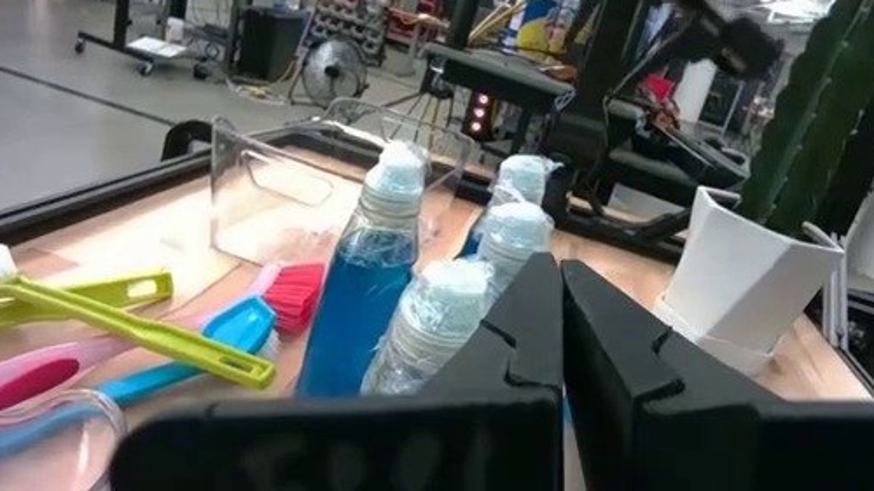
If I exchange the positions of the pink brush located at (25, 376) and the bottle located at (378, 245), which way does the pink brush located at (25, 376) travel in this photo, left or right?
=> right
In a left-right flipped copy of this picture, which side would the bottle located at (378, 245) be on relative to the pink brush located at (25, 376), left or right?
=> left
